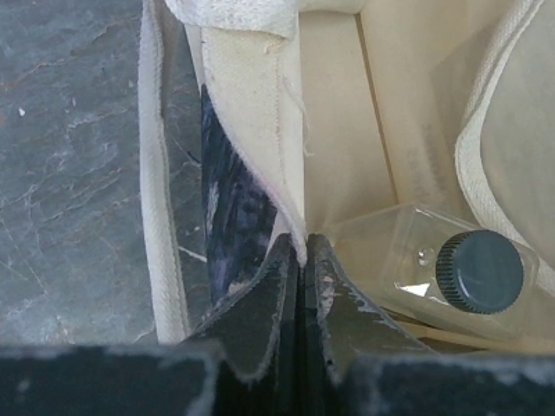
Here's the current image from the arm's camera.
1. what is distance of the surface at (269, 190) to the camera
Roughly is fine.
0.14 m
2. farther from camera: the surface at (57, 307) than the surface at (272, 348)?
yes
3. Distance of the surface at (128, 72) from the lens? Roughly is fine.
0.38 m
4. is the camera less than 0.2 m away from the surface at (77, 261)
no
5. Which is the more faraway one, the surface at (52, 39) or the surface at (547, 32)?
the surface at (52, 39)
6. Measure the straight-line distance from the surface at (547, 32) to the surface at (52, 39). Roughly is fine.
0.31 m
